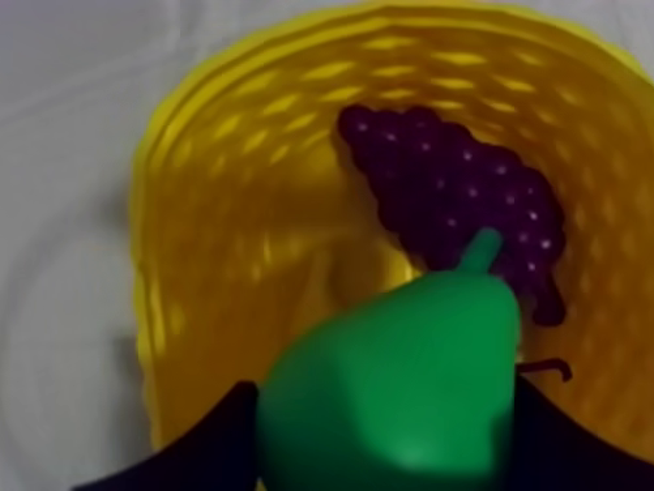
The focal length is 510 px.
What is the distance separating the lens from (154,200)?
0.187 meters

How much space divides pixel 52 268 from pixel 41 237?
0.082 ft

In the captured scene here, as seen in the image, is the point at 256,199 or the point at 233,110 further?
the point at 256,199

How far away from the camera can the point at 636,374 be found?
17.5 cm

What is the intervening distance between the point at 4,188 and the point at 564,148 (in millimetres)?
381

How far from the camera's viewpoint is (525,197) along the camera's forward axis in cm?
22.2

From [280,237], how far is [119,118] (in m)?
0.143

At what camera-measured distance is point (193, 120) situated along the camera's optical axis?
0.195 meters

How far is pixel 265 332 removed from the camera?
258 mm

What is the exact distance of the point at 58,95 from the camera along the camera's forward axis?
0.319m

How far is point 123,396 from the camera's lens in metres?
0.317

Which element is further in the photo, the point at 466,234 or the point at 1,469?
the point at 1,469

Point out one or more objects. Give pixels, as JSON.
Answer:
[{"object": "pear", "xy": [387, 393]}]

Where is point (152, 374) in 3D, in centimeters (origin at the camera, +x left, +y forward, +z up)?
(6.5, 17.4, -4.7)

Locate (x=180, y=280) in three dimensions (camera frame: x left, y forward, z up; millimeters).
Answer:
(60, 202, -14)

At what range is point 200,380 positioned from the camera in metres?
0.206

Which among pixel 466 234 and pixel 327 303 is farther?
pixel 327 303

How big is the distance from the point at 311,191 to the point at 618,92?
0.533 feet
